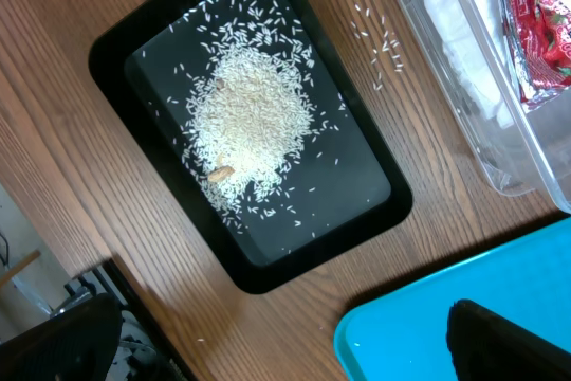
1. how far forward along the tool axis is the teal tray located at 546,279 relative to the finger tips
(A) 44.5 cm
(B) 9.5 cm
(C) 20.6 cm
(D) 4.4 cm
(C)
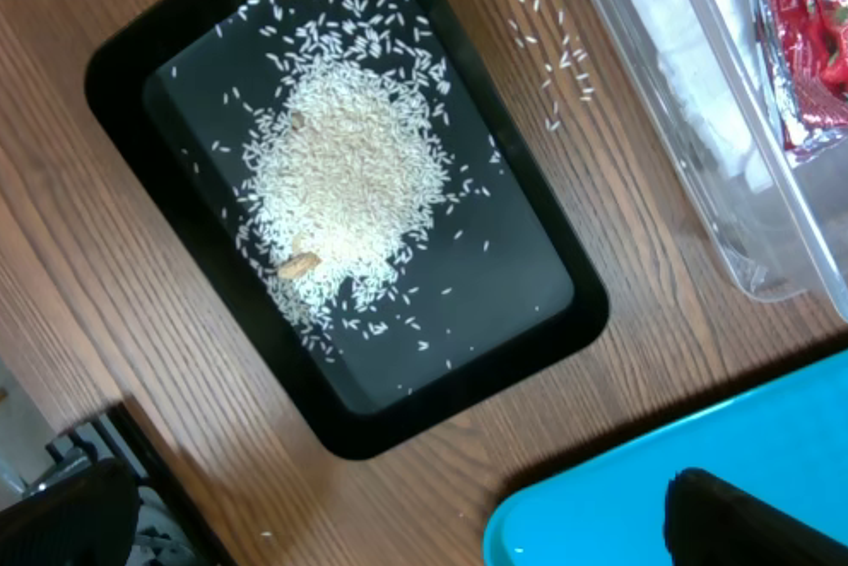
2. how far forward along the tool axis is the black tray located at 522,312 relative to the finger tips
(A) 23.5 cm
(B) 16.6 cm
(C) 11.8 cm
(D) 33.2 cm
(A)
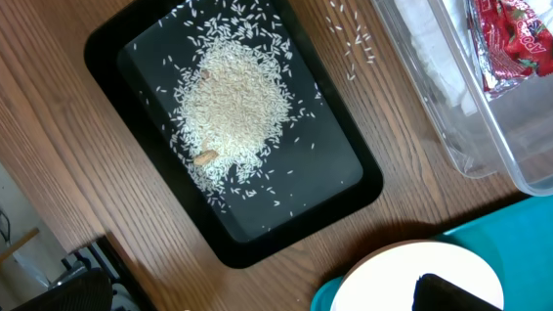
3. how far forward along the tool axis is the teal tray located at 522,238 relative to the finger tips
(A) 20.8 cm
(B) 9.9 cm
(A)
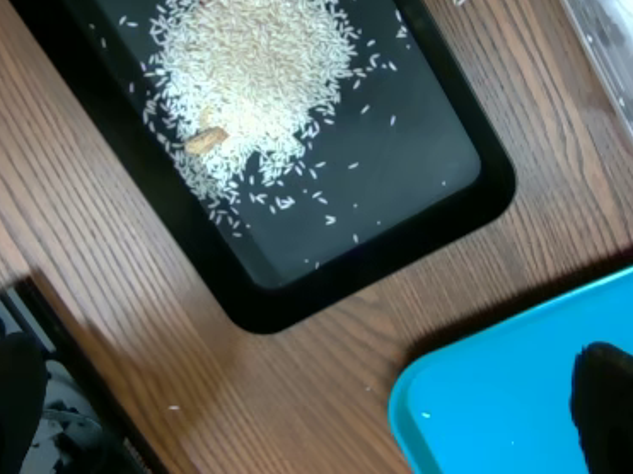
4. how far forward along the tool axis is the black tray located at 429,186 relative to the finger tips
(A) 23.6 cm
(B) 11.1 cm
(A)
